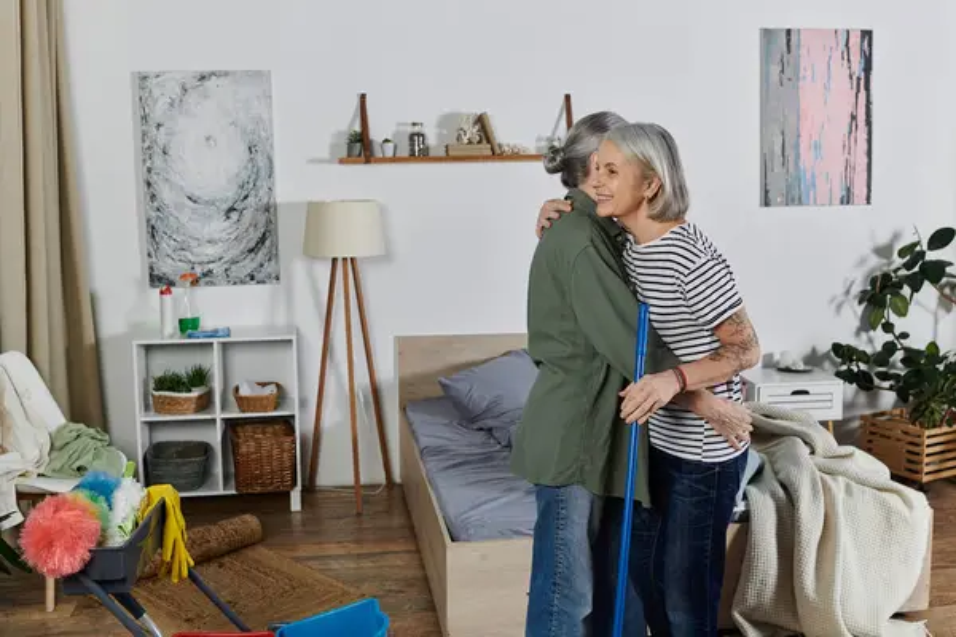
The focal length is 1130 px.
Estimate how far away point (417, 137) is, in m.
4.67
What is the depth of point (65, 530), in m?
2.41
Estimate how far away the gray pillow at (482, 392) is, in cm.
435.2
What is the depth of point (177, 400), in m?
4.45
